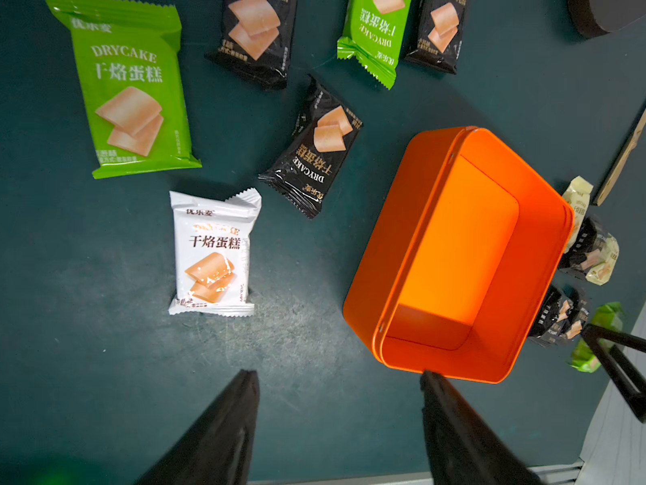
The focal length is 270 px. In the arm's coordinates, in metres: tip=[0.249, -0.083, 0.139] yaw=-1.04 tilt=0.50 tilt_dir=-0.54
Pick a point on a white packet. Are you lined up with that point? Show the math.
White packet: pixel (213, 224)
Spot straight below the gripper: (270, 269)
Gap right in the picture ≈ -0.035 m
Gap up in the picture ≈ 0.039 m
Picture right, in the arm's axes = (cos(yaw), sin(yaw)) = (cos(-1.04), sin(-1.04)) = (0.506, -0.862)
Picture up, in the arm's axes = (-sin(yaw), cos(yaw)) = (0.862, 0.506)
Move = gap right · picture right + gap up · picture up = -0.035 · (0.506, -0.862) + 0.039 · (0.862, 0.506) = (0.016, 0.050) m
Goal = tip + move = (0.249, -0.083) + (0.016, 0.050) = (0.265, -0.033) m
Distance to move = √(0.016² + 0.050²) = 0.052 m
Lined up (within 0.02 m)? 0.052 ≥ 0.02, so no
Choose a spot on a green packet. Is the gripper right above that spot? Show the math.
Green packet: pixel (375, 22)
Spot straight below the gripper: (270, 269)
Gap right in the picture ≈ 0.080 m
Gap up in the picture ≈ 0.162 m
Picture right, in the arm's axes = (cos(yaw), sin(yaw)) = (cos(-1.04), sin(-1.04)) = (0.506, -0.862)
Picture up, in the arm's axes = (-sin(yaw), cos(yaw)) = (0.862, 0.506)
Move = gap right · picture right + gap up · picture up = 0.080 · (0.506, -0.862) + 0.162 · (0.862, 0.506) = (0.180, 0.013) m
Goal = tip + move = (0.249, -0.083) + (0.180, 0.013) = (0.429, -0.070) m
Distance to move = √(0.180² + 0.013²) = 0.180 m
Lined up (within 0.02 m)? 0.180 ≥ 0.02, so no
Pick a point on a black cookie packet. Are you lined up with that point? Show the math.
Black cookie packet: pixel (434, 53)
Spot straight below the gripper: (270, 269)
Gap right in the picture ≈ 0.134 m
Gap up in the picture ≈ 0.152 m
Picture right, in the arm's axes = (cos(yaw), sin(yaw)) = (cos(-1.04), sin(-1.04)) = (0.506, -0.862)
Picture up, in the arm's axes = (-sin(yaw), cos(yaw)) = (0.862, 0.506)
Move = gap right · picture right + gap up · picture up = 0.134 · (0.506, -0.862) + 0.152 · (0.862, 0.506) = (0.199, -0.039) m
Goal = tip + move = (0.249, -0.083) + (0.199, -0.039) = (0.448, -0.122) m
Distance to move = √(0.199² + (-0.039)²) = 0.203 m
Lined up (within 0.02 m)? 0.203 ≥ 0.02, so no
